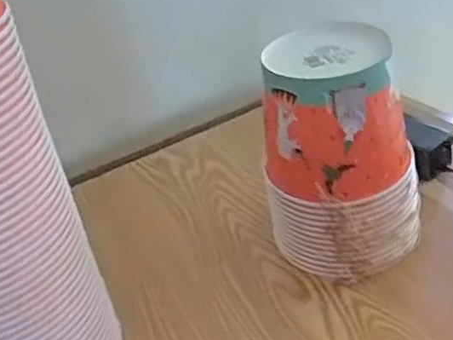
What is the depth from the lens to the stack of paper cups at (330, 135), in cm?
63.3
